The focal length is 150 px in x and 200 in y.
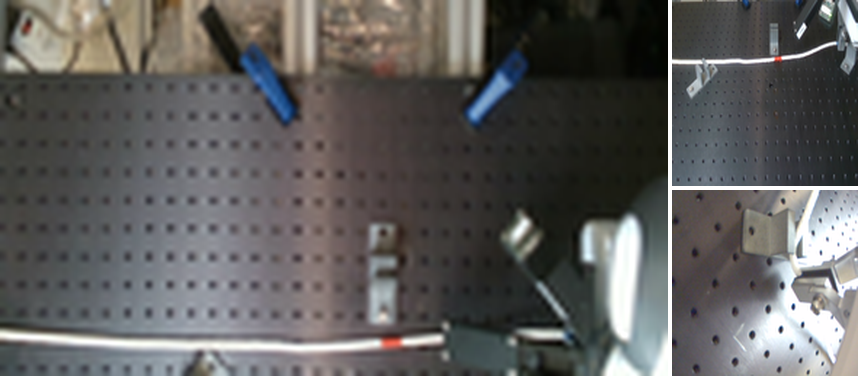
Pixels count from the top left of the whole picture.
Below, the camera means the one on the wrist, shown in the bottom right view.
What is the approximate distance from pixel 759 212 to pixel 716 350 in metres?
0.102

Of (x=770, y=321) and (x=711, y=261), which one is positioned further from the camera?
(x=770, y=321)

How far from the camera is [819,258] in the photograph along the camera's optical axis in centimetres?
19.6

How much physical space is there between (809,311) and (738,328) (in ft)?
0.312

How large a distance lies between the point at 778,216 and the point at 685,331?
0.107 m

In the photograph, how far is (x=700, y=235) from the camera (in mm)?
109

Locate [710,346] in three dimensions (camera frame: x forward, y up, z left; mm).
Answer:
(115, -38, 45)

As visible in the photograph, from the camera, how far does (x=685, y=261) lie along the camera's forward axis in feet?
0.337

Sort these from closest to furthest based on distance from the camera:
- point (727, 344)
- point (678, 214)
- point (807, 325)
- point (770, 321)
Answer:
1. point (678, 214)
2. point (727, 344)
3. point (770, 321)
4. point (807, 325)

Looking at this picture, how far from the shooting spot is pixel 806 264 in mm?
179

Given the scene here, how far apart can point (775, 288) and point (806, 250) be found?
0.041m

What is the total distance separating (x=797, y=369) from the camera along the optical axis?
0.175 m

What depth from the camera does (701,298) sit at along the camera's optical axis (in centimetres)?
11.1

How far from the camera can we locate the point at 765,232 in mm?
140

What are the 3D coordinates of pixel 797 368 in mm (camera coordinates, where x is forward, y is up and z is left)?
(175, -78, -39)

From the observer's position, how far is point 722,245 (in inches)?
4.71

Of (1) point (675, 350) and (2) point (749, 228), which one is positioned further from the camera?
(2) point (749, 228)
